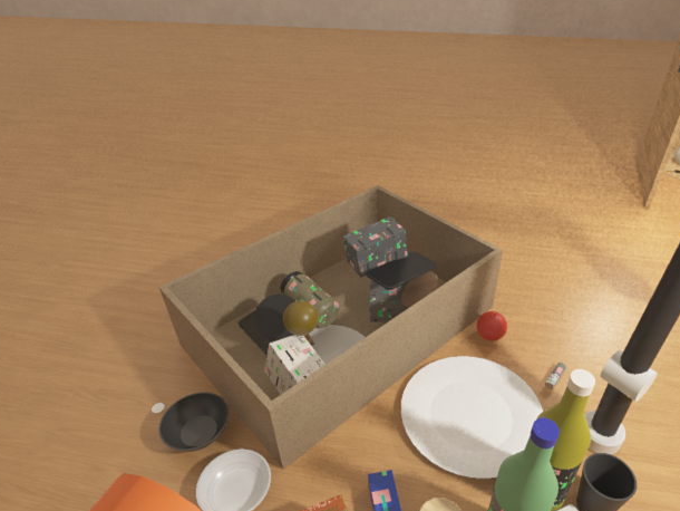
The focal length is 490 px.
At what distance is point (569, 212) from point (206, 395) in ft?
3.771

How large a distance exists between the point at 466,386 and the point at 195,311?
0.593 metres

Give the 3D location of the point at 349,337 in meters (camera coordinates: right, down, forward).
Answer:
(0.023, 0.180, 1.079)

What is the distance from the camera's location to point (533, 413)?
894mm

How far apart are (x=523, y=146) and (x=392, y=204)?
2.790 feet

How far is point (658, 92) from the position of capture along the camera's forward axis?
224.4 centimetres

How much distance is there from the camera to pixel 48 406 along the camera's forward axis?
100.3cm

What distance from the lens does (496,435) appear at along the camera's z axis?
0.874 metres

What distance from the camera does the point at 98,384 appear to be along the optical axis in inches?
40.94

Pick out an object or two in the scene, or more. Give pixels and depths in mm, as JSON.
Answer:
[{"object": "cup", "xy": [608, 482], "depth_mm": 757}, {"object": "bowl", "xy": [233, 484], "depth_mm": 839}, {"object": "coaster", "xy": [419, 288], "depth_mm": 1061}]

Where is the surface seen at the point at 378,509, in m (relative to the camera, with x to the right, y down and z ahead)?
(0.061, 0.393, 0.753)

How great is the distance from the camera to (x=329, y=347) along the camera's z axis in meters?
1.070

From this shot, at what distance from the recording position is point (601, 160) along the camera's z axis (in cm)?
172.0

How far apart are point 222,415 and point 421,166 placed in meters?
1.137

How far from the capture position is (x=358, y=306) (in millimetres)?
1175
